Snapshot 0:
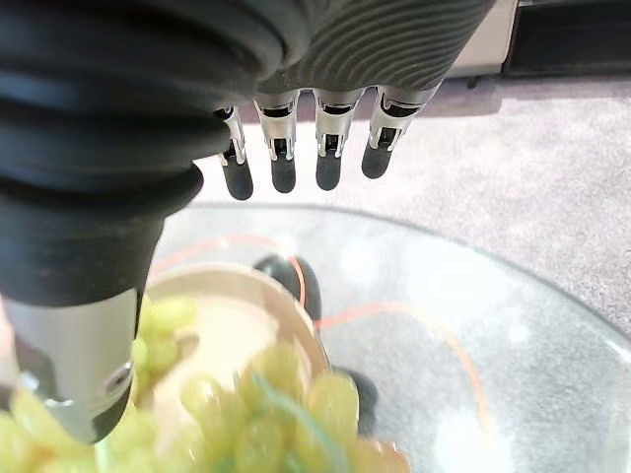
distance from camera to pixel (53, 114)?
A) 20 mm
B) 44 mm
B
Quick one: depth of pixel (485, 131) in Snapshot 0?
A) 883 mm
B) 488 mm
A
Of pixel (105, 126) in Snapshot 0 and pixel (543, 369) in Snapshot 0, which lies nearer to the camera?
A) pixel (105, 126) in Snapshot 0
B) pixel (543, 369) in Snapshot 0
A
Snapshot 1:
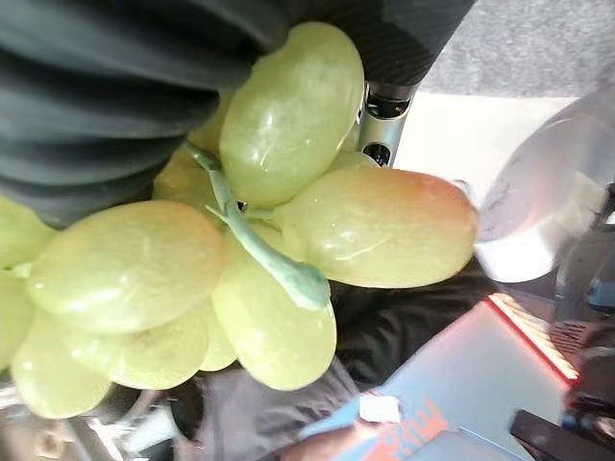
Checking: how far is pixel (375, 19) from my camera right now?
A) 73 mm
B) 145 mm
A
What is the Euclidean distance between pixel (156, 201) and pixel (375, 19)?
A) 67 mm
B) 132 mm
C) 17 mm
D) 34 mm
A
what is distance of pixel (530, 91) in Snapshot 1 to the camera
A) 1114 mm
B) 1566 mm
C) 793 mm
C
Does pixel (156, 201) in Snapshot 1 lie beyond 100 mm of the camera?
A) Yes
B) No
B
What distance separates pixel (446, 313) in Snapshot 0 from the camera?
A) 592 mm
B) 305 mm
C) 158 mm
A
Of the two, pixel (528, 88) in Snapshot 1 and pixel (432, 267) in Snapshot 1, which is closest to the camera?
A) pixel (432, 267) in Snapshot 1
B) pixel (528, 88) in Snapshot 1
A
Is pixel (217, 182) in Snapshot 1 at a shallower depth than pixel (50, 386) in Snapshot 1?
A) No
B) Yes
A
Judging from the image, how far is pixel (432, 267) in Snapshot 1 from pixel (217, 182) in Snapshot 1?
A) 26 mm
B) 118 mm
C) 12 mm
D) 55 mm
D
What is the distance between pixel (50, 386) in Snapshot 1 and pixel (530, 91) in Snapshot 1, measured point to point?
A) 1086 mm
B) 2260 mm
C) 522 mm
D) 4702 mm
A
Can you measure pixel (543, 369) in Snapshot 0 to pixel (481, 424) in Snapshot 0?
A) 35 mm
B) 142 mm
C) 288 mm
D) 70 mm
B
